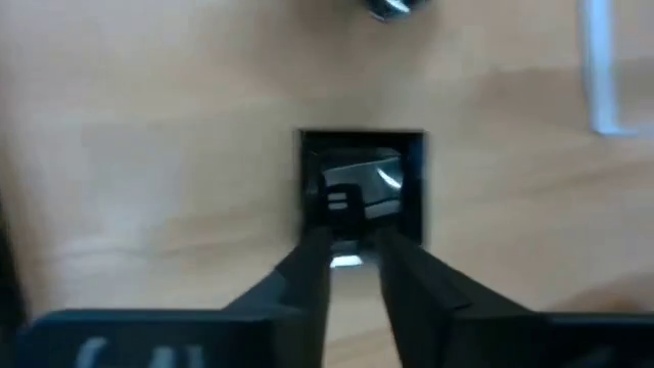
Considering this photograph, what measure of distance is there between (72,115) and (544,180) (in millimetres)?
245

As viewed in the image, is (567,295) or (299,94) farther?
(567,295)

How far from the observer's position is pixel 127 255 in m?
0.146

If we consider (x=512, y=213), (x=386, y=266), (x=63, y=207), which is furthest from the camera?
(x=512, y=213)

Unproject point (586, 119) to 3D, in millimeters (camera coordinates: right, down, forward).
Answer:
(157, -42, 200)

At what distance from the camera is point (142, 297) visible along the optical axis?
0.149 meters

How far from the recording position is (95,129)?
0.458 ft

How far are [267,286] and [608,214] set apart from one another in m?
0.241

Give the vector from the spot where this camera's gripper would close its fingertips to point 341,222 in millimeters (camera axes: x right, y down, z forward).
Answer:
(-4, -2, 54)

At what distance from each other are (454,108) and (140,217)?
0.541ft

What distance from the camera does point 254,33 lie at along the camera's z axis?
152 millimetres

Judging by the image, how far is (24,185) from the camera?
13.5 cm

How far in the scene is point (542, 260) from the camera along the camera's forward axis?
0.200 m

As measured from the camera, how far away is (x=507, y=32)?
0.183 metres

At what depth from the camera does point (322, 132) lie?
0.530 ft

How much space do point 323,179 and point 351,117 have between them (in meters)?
0.034

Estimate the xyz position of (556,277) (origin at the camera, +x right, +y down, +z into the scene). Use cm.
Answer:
(14.2, 5.6, 20.4)

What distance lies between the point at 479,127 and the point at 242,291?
0.501 feet

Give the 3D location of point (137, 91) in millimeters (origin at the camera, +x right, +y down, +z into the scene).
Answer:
(-83, -42, 142)

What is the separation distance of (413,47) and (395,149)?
0.054 meters

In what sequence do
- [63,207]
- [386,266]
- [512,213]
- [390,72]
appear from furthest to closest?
[512,213]
[390,72]
[63,207]
[386,266]

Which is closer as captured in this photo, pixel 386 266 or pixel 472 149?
pixel 386 266

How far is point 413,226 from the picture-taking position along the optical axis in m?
0.174

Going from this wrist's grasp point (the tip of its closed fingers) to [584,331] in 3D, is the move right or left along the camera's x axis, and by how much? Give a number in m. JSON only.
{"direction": "right", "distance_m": 0.018}

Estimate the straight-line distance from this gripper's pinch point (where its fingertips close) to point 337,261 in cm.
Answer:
5.9

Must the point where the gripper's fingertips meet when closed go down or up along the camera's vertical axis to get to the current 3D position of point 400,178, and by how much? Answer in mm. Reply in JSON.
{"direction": "up", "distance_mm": 24}

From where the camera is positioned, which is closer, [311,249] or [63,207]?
[311,249]
